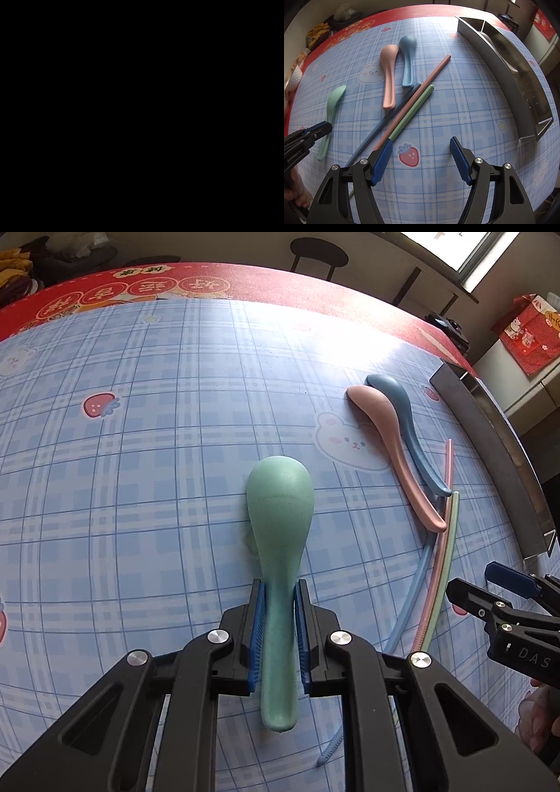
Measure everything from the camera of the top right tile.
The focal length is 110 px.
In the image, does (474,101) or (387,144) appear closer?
(387,144)

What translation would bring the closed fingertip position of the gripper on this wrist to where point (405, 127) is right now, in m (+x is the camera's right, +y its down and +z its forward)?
(-0.019, -0.020, 0.001)

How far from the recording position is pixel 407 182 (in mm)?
110

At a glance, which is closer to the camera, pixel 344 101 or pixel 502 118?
pixel 502 118

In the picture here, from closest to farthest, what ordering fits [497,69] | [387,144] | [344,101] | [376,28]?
[387,144] < [497,69] < [344,101] < [376,28]

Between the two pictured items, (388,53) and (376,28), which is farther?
(376,28)

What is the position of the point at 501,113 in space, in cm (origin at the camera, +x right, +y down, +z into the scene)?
(11.9, -0.2, 12.3)

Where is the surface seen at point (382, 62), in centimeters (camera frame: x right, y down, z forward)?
(-6.3, -8.8, 15.6)

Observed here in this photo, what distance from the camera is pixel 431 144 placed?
122mm

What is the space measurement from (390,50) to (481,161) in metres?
0.20

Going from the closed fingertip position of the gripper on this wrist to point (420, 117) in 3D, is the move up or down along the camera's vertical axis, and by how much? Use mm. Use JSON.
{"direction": "up", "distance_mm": 33}

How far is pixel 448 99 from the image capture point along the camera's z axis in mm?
136

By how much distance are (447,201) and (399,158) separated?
8.4 cm

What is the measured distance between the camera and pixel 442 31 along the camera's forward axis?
0.617ft

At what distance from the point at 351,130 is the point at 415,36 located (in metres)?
0.22

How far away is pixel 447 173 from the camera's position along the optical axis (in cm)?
10.9

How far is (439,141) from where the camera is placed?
122mm

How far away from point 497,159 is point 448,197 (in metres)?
0.08

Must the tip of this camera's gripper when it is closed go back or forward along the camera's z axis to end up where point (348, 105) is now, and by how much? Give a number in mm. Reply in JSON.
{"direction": "forward", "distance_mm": 21}

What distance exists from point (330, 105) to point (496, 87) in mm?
274

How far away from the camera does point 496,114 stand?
0.405 ft

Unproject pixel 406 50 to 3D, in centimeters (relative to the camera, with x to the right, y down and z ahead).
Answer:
(-2.3, -11.0, 15.9)

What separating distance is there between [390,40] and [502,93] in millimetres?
247

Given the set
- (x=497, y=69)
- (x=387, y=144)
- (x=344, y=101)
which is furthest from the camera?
(x=344, y=101)

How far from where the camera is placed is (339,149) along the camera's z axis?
129 millimetres

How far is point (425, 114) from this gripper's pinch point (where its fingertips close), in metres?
0.04

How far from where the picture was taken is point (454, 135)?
0.12 m
